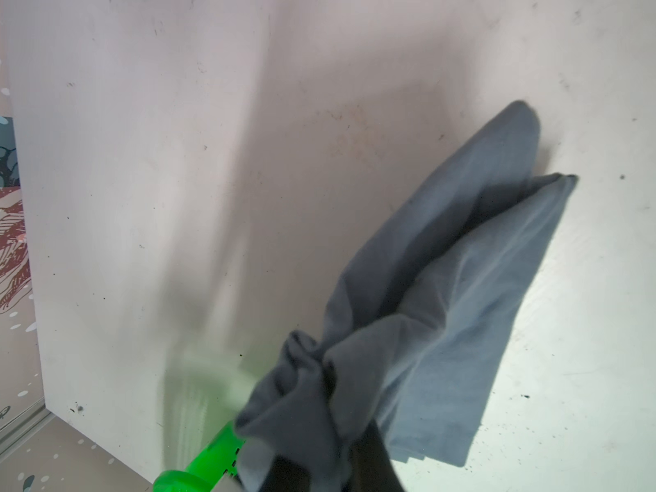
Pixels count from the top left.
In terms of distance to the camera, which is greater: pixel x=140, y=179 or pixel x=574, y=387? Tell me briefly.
Pixel x=140, y=179 is farther.
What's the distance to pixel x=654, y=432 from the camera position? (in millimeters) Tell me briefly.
Depth: 216 mm.
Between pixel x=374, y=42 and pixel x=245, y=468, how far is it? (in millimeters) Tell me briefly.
It comes to 203 mm.
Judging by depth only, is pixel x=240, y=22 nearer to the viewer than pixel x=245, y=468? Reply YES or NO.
NO
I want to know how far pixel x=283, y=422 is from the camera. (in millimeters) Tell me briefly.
I'd say 69 mm.
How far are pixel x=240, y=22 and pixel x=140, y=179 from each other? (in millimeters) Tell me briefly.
That's roughly 170 mm.
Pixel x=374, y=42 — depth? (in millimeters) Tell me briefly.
The depth is 171 mm.
